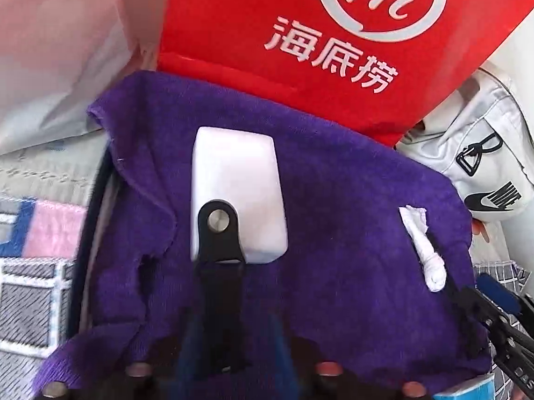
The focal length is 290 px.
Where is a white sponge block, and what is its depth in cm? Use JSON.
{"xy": [233, 167], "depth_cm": 16.2}
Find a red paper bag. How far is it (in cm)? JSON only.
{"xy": [353, 22], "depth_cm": 12.4}
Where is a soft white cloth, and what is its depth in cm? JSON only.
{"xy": [415, 218], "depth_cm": 24.2}
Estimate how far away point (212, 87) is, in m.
0.176
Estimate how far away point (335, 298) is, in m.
0.186
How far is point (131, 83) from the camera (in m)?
0.152
